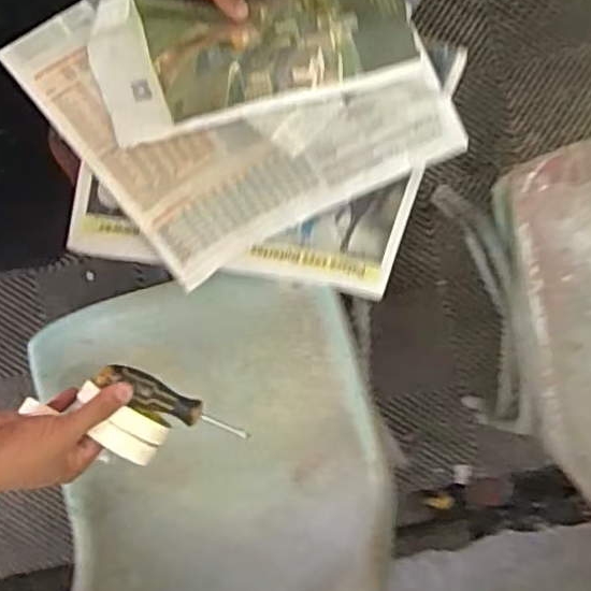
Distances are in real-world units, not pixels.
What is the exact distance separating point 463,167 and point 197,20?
2.879ft

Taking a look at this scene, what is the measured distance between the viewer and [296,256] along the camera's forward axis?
28.50 inches

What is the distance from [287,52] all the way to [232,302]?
19.49 inches

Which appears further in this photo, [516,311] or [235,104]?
[516,311]

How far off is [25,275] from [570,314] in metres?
1.102

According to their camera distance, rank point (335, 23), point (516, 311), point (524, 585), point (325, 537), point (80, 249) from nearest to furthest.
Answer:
point (335, 23)
point (80, 249)
point (516, 311)
point (325, 537)
point (524, 585)

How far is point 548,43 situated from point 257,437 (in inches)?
36.59

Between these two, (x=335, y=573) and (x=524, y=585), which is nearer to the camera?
(x=335, y=573)

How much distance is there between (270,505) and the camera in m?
1.072

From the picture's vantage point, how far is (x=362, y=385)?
3.305 feet

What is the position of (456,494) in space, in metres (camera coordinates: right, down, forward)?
(0.382, 0.463, 1.662)

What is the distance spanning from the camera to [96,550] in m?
1.072

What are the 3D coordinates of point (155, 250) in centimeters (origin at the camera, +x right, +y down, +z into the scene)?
(-13.5, -4.6, 68.5)

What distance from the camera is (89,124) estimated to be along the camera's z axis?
0.617 meters

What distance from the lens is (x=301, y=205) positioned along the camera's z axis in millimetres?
682

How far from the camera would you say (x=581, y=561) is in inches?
51.14

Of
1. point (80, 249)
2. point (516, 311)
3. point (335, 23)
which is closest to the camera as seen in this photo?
point (335, 23)

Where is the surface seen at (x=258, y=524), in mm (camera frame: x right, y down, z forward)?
(-49, 326, 1051)

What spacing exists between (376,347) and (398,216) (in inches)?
31.75

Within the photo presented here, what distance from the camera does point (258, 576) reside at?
0.982m

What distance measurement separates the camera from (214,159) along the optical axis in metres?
0.652

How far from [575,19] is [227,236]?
3.220 feet

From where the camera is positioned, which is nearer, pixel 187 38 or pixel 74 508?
pixel 187 38
